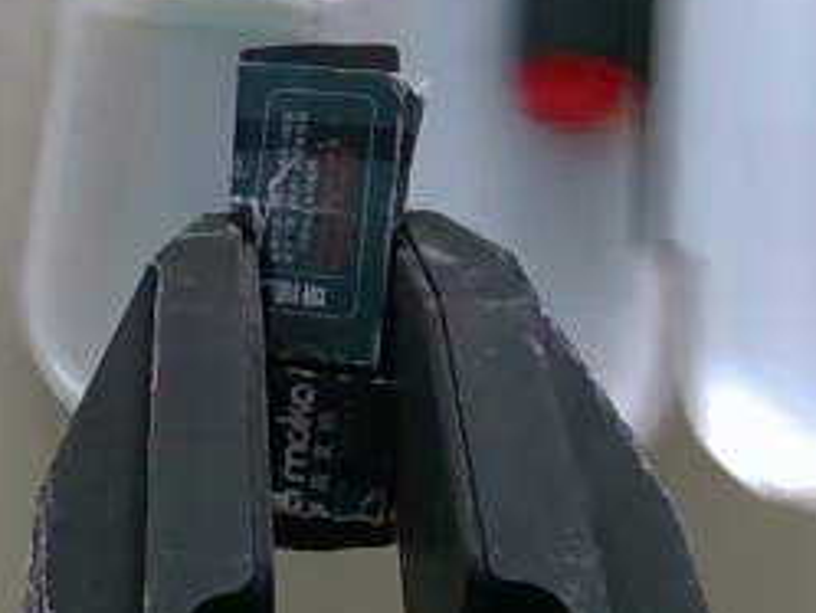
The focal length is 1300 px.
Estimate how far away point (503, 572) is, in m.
0.080
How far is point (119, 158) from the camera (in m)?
0.189
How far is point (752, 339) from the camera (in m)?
0.160
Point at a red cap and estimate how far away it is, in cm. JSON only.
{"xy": [571, 90], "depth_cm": 18.0}
